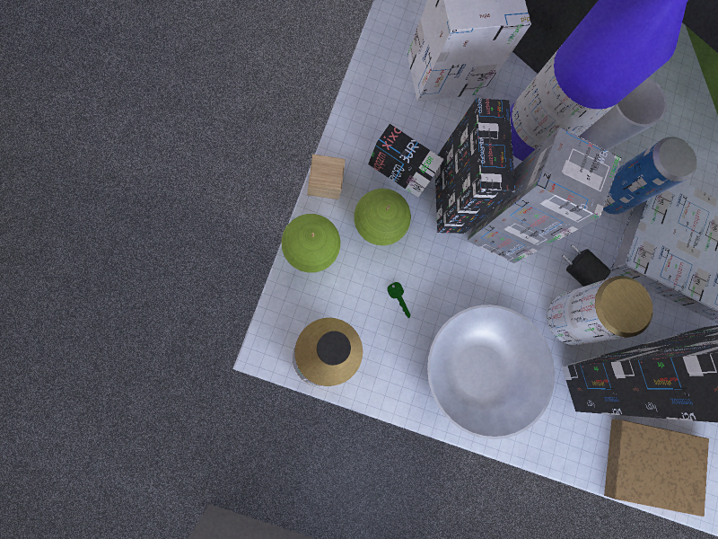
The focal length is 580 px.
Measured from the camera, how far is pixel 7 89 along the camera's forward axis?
5.382 feet

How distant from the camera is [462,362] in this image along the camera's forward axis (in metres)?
0.701

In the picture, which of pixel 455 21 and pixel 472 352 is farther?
pixel 472 352

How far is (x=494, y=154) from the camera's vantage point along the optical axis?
583mm

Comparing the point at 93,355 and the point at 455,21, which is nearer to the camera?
the point at 455,21

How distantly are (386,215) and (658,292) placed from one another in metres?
0.379

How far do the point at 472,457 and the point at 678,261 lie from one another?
1028 millimetres

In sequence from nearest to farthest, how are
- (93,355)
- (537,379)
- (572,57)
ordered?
(572,57) < (537,379) < (93,355)

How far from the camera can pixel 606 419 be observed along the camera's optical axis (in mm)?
715

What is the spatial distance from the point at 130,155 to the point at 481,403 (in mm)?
1334

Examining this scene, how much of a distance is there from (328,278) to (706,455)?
50.1 cm

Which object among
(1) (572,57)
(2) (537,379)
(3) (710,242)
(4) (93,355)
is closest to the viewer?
(1) (572,57)

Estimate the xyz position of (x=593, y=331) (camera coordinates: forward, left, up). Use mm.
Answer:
(637, -257, -67)

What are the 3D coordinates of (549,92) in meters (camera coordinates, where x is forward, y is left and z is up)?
(0.640, -0.210, 0.194)

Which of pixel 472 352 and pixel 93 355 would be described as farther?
pixel 93 355

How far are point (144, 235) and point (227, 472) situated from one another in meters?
0.677

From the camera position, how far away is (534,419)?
0.659 meters

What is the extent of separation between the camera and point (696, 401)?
0.500 metres

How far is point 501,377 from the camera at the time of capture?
703 millimetres

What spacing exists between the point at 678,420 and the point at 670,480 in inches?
3.12

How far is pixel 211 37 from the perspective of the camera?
175.5cm

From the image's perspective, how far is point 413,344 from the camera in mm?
701

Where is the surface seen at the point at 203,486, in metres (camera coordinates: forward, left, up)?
(1.503, 0.402, -0.560)
